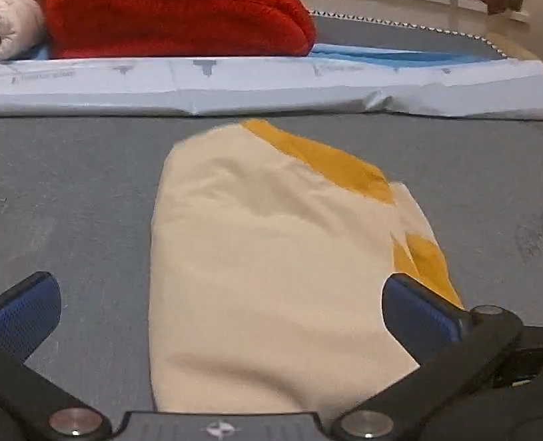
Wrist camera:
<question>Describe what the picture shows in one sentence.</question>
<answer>A folded cream cloth with orange-yellow sections lies on a grey surface in front of a gripper, with a long pale strip and a fluffy red item behind it.</answer>
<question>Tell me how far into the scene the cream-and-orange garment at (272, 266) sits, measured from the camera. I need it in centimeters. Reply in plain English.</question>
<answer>Maybe 48.4 cm.</answer>
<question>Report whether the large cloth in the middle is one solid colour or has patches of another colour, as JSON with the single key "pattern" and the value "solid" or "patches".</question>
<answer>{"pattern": "patches"}</answer>
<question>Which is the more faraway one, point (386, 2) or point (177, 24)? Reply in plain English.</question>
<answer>Probably point (386, 2).</answer>
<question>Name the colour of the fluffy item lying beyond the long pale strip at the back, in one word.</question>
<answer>Red</answer>
